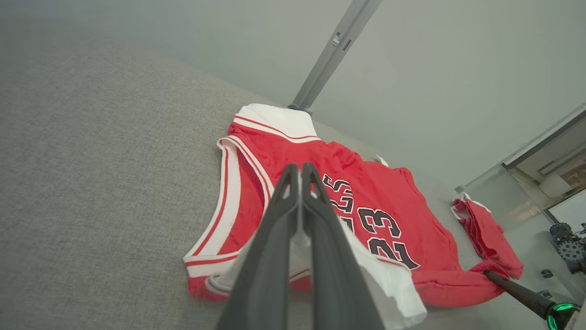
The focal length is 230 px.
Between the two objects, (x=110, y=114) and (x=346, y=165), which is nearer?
(x=110, y=114)

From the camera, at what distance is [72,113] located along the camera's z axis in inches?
8.27

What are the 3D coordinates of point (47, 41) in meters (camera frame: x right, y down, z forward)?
(-0.296, -0.141, 0.249)

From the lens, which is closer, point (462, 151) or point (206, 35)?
point (206, 35)

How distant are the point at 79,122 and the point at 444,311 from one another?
479 mm

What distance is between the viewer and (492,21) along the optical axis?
1.855 ft

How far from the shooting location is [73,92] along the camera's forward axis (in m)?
0.225

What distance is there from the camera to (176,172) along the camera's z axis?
224mm

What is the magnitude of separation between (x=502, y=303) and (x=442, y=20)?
646 mm

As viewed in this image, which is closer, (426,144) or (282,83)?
(282,83)

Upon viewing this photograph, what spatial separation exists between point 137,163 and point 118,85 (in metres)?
0.121

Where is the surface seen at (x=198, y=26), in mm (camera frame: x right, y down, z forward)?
(-239, -335, 556)

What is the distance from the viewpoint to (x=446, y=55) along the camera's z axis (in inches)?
24.67

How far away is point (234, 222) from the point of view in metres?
0.214

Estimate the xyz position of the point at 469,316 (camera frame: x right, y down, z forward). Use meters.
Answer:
(0.252, 0.225, 0.303)

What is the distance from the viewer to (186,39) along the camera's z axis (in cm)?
57.6

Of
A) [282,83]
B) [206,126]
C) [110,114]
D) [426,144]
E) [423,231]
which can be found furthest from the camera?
[426,144]

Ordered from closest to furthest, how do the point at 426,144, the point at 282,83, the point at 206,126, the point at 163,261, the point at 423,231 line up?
the point at 163,261 < the point at 206,126 < the point at 423,231 < the point at 282,83 < the point at 426,144

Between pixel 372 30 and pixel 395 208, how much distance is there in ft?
1.573

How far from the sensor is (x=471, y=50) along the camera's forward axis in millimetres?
618

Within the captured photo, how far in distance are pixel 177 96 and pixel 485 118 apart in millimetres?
970

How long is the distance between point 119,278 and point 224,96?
0.272 m

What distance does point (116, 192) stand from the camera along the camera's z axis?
18.6cm
